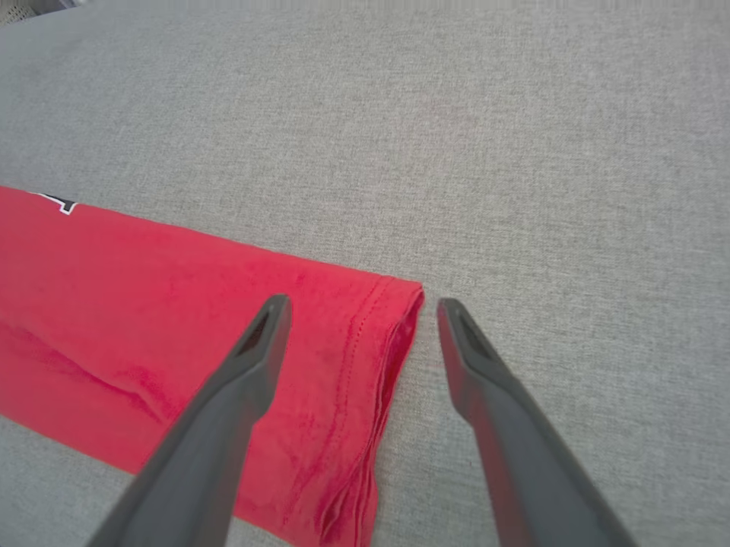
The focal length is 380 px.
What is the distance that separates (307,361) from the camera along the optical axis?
0.556ft

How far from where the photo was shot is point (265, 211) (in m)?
0.213

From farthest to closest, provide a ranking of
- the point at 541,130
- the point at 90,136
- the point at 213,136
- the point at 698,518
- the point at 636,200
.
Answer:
the point at 90,136 → the point at 213,136 → the point at 541,130 → the point at 636,200 → the point at 698,518

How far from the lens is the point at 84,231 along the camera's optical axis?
222 millimetres

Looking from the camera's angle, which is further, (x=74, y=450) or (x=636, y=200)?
(x=74, y=450)

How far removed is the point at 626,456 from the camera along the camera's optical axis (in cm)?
14.3

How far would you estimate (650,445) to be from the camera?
0.468ft

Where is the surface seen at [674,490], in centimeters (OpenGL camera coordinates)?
(11.4, -8.0, -13.7)

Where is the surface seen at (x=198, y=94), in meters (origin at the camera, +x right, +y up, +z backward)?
(-0.120, 0.130, -0.262)

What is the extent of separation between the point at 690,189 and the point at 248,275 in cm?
21.3

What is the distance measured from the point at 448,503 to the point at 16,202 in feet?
1.060

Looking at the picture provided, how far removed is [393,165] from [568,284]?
0.105 meters

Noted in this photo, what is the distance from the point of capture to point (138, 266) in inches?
8.15

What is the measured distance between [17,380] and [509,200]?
0.976ft

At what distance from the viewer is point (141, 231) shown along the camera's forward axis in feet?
0.703

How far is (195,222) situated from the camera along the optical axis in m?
0.221

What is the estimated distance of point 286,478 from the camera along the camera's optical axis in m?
0.159

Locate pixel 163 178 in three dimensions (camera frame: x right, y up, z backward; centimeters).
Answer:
(-13.4, 6.3, -24.0)

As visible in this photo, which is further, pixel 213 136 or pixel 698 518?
pixel 213 136

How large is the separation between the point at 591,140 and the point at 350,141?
0.125m

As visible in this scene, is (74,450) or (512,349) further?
(74,450)

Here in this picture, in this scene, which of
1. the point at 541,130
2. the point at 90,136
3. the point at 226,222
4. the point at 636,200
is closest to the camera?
the point at 636,200

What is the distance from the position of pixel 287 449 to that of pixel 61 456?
0.151 m
